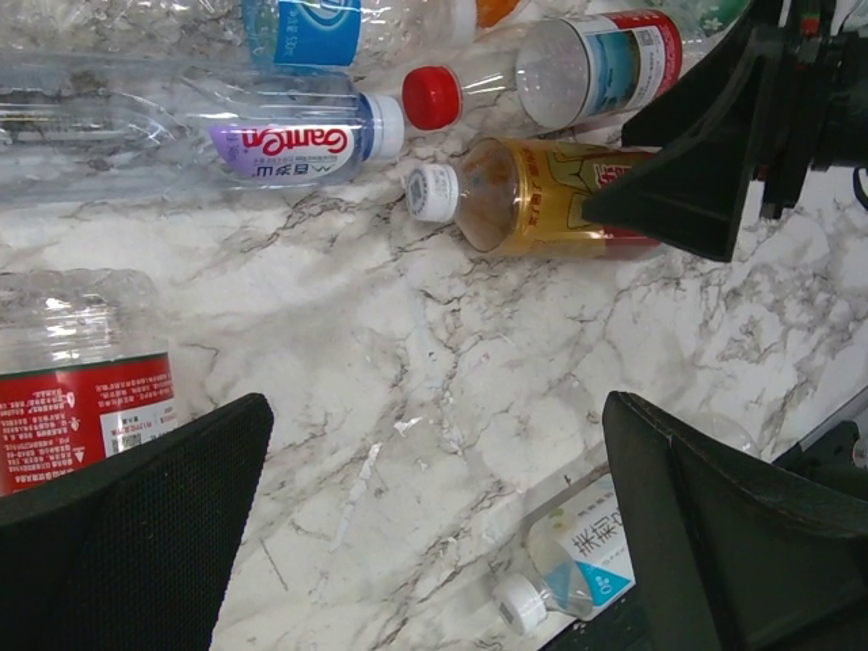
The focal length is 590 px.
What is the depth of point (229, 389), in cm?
28.9
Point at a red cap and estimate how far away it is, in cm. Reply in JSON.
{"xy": [431, 95], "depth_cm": 30.5}
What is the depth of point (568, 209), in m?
0.322
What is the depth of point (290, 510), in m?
0.303
